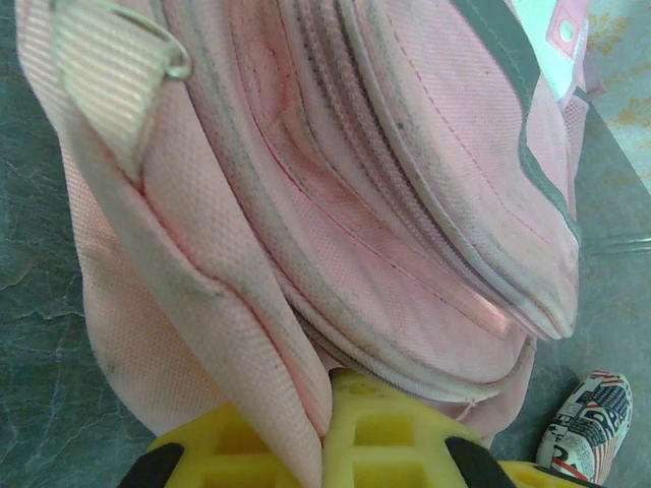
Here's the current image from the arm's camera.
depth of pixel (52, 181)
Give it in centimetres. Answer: 13.1
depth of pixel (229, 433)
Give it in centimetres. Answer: 6.7
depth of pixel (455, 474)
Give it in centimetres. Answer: 5.4
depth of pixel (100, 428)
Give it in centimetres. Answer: 13.2
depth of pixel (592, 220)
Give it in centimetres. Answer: 45.3
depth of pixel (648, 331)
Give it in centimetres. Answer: 54.3
